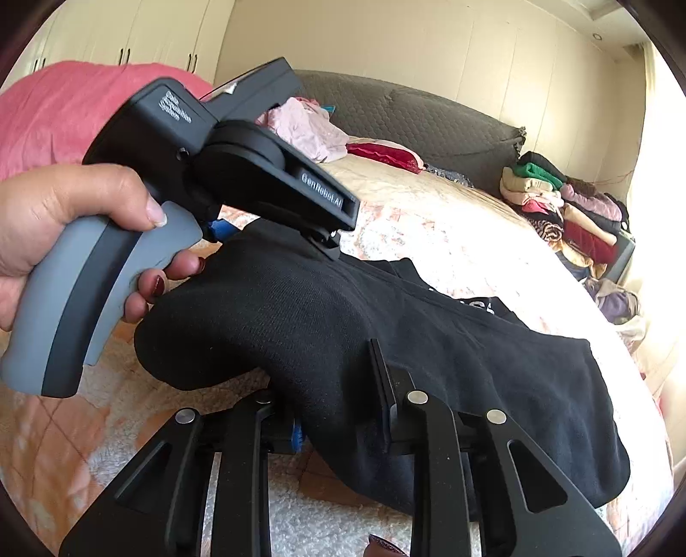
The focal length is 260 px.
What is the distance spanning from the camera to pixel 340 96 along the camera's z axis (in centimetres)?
164.0

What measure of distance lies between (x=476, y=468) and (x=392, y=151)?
1549 mm

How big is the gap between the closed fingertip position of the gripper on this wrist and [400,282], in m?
0.147

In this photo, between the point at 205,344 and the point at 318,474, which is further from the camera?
the point at 318,474

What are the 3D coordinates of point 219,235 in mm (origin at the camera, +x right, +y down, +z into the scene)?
(-98, -37, 194)

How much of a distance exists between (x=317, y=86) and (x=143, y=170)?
213.2cm

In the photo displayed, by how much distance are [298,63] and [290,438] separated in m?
2.537

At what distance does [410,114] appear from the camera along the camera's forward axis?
1592 millimetres

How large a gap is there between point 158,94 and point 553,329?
0.474 m

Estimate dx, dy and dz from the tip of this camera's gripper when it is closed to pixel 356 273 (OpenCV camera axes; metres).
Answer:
(0.014, -0.044, 0.122)

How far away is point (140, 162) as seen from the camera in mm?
84

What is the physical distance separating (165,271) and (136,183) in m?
0.056

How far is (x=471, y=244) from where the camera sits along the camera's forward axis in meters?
0.509

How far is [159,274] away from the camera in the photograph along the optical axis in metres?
0.109

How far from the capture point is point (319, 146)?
84.2 cm

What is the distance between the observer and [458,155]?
1.602 meters

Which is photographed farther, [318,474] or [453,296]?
[453,296]

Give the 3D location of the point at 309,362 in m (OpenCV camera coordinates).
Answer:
(-0.011, 0.027, 0.085)

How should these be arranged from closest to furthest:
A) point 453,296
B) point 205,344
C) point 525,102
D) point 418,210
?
point 205,344 → point 453,296 → point 418,210 → point 525,102

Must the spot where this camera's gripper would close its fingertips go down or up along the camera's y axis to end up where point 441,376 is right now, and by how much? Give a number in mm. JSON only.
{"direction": "down", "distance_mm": 31}

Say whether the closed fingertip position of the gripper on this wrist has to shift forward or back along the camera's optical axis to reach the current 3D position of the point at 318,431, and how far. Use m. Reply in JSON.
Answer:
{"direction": "back", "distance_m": 0.050}

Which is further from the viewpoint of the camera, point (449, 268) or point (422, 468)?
point (449, 268)

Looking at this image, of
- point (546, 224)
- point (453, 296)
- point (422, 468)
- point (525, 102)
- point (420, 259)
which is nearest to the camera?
point (422, 468)

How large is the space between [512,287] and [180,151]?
0.474 meters

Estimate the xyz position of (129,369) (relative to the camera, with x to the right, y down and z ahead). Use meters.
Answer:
(-0.145, 0.061, 0.129)

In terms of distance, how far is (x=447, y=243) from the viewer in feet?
1.507

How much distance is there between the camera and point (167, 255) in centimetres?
11.8
